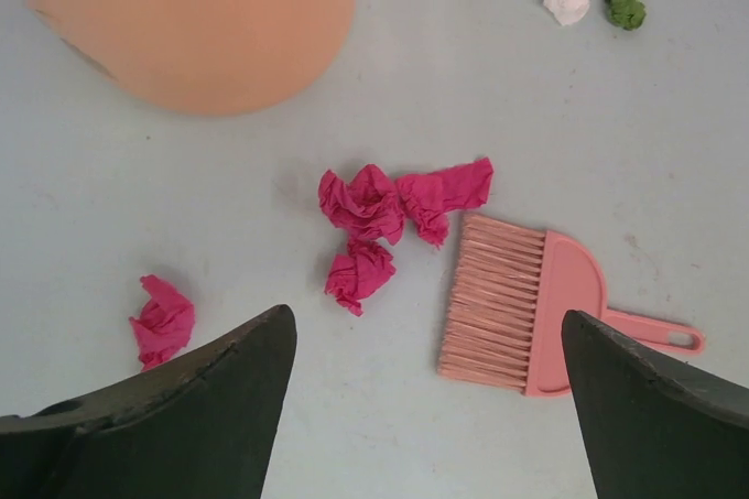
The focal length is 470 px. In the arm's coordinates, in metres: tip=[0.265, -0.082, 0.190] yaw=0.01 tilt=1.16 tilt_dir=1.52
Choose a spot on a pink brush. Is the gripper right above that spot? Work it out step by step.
Pink brush: at (527, 274)
Going straight down, the gripper lands at: (393, 363)
Gap right in the picture: about 0.096 m
Gap up in the picture: about 0.063 m
Picture right, in the arm's axes = (cos(yaw), sin(yaw)) = (cos(0.01), sin(0.01)) = (1.000, 0.010)
Picture up, in the arm's axes = (-sin(yaw), cos(yaw)) = (-0.010, 1.000)
Move = gap right * picture right + gap up * picture up = 0.096 * (1.000, 0.010) + 0.063 * (-0.010, 1.000) = (0.095, 0.064) m
New position = tip + move = (0.265, -0.082) + (0.095, 0.064) = (0.360, -0.018) m
Distance to move = sqrt(0.095^2 + 0.064^2) = 0.115 m
Lined up (within 0.02 m)? 0.115 >= 0.02, so no
